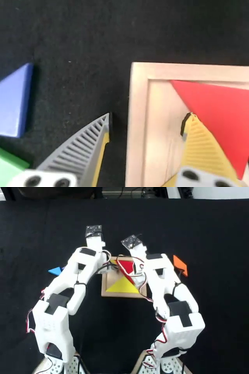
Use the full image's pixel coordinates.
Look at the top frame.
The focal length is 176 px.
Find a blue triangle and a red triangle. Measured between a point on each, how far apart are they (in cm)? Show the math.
Blue triangle: at (15, 101), depth ≈ 10.4 cm
Red triangle: at (218, 113), depth ≈ 12.1 cm
Offset across the image ≈ 12.9 cm
Depth offset = 12.1 − 10.4 = 1.7 cm
Distance = √(offset across the image² + depth offset²) = √(12.9² + 1.7²) = 13.0 cm
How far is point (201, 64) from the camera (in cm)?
11.5
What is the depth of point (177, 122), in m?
0.124
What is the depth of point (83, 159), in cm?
8.5
